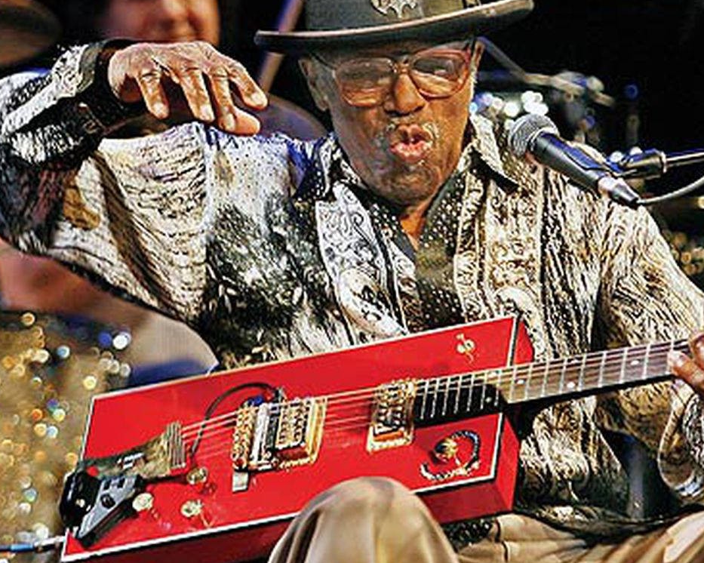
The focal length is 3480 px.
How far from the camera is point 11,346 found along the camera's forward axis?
33.4 feet

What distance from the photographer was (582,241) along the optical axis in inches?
255

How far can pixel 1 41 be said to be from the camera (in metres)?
10.4

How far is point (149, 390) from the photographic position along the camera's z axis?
613 centimetres

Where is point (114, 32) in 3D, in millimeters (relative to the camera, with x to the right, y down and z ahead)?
(-711, -744, 10424)

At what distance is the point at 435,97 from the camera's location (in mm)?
6445

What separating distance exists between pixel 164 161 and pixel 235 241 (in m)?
0.22

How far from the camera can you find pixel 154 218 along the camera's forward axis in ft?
21.5

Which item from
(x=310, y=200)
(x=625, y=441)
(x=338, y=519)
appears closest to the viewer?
(x=338, y=519)

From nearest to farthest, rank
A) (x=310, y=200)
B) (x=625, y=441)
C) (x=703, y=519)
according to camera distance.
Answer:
(x=703, y=519), (x=310, y=200), (x=625, y=441)

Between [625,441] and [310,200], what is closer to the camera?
[310,200]

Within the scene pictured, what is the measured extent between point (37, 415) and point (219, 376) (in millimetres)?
4242

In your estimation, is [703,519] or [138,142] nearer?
[703,519]

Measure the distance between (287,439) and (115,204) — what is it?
90 cm

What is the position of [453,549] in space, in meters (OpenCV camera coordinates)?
(0.17, 0.45, 5.82)

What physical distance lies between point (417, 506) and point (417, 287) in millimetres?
1706

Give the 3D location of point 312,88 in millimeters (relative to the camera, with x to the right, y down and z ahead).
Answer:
(-78, -378, 6818)

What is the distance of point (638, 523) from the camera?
5917mm

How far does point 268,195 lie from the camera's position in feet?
21.7

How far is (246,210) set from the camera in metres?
6.59

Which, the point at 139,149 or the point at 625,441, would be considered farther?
the point at 625,441

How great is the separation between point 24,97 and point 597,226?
1.09m

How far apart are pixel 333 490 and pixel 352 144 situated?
1799mm
